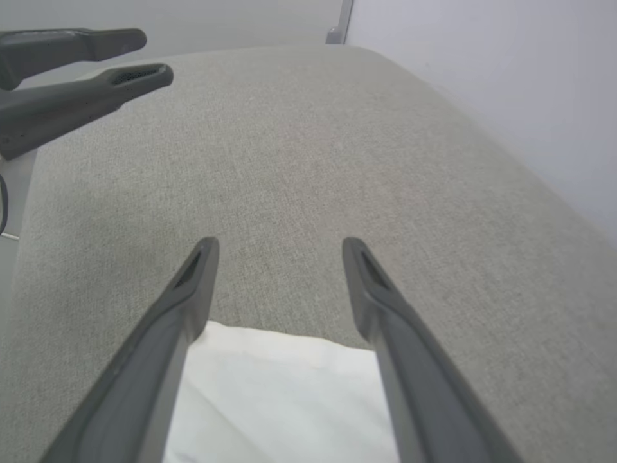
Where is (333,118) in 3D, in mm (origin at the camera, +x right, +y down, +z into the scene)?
(27, -125, 350)

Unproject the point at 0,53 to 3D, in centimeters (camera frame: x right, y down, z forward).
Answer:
(-15.2, -8.8, 13.3)

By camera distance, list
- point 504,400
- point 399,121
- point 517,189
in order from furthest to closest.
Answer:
point 399,121 > point 517,189 > point 504,400

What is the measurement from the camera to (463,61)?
1.955 feet

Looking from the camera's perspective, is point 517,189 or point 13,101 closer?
point 13,101

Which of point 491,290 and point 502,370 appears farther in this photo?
point 491,290

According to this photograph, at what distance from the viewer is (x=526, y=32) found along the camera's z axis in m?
0.488

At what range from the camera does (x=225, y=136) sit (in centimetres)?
30.9

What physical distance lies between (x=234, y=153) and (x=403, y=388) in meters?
0.266

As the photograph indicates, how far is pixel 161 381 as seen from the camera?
6.3 cm

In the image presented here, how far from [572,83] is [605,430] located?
0.457 metres

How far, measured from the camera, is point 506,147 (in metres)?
0.557

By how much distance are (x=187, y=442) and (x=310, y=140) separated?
267mm

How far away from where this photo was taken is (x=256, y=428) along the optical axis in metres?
0.161

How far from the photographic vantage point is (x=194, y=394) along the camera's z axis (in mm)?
168

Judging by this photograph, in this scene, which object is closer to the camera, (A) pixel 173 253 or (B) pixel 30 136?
(B) pixel 30 136

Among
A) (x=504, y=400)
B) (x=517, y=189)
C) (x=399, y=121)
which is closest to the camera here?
(x=504, y=400)

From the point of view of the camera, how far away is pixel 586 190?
0.463 metres

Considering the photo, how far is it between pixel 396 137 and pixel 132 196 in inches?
10.57

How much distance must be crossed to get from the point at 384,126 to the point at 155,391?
0.349 metres

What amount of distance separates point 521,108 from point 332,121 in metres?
0.366

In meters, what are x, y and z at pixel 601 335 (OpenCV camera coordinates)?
(0.200, 0.071, 0.225)

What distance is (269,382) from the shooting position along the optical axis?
0.175 meters
